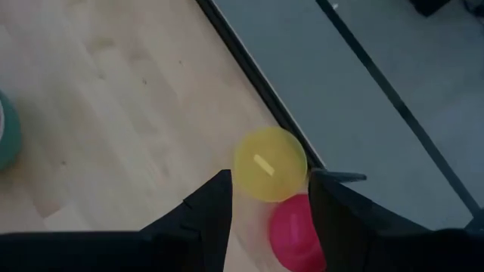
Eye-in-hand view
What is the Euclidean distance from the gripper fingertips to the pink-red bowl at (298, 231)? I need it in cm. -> 33.6 centimeters
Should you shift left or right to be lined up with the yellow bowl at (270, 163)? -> right
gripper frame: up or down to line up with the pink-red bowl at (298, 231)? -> down
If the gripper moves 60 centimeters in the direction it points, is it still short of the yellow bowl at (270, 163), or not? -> nope
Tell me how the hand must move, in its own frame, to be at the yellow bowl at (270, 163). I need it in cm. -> right: 3.4 centimeters, then down: 13.6 centimeters, then forward: 28.7 centimeters
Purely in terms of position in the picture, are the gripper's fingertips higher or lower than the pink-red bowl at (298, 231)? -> higher
